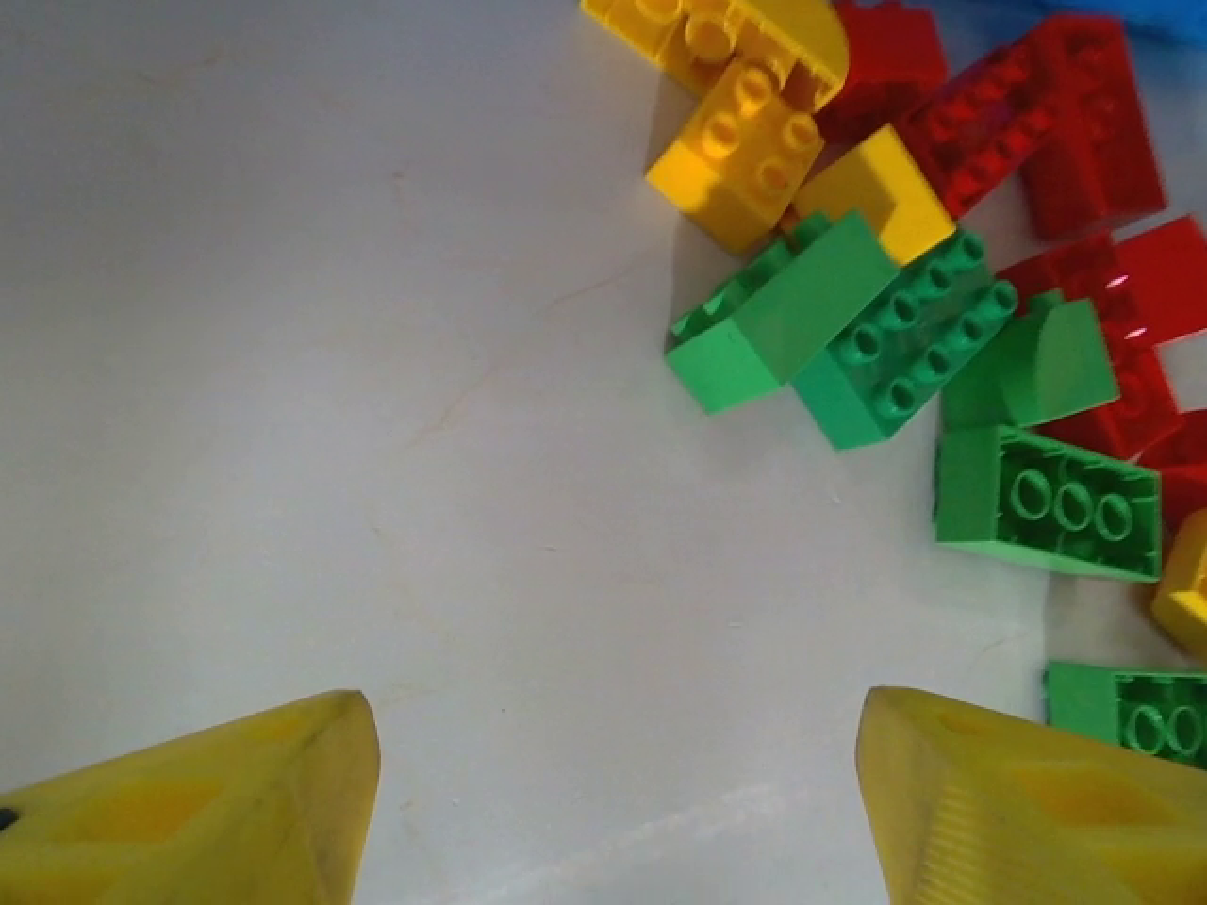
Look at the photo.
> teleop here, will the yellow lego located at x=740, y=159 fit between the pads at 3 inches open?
Yes
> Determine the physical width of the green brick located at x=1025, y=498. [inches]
roughly 1.4 inches
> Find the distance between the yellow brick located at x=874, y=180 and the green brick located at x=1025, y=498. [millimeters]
Straight line: 94 millimeters.
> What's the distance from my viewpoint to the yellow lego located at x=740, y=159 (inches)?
6.9 inches, roughly.
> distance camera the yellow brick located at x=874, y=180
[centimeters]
18.3 centimeters or so.
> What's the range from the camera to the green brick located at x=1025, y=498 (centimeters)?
The depth is 19.9 centimeters.
